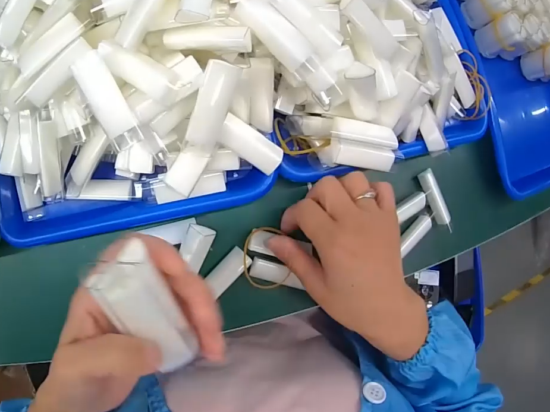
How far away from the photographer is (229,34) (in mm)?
215

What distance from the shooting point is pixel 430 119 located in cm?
31.4

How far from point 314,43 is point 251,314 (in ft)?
0.751

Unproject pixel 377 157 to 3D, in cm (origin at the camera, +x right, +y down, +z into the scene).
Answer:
(8.5, -3.8, 29.0)

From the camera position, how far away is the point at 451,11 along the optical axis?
33.0 centimetres

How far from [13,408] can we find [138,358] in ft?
0.663

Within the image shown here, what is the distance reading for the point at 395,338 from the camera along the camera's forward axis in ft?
0.875

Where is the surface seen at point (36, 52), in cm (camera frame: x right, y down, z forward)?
(-16.2, -10.9, 19.8)

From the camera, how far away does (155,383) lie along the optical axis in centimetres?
25.7

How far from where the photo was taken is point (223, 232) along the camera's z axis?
0.311 meters

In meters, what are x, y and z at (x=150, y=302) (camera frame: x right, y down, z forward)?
(-0.060, 0.048, 0.167)

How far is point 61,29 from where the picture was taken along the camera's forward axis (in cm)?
19.6

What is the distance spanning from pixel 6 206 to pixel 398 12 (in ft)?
1.224

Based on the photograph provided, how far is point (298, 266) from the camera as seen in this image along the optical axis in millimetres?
280

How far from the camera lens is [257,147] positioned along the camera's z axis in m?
0.256
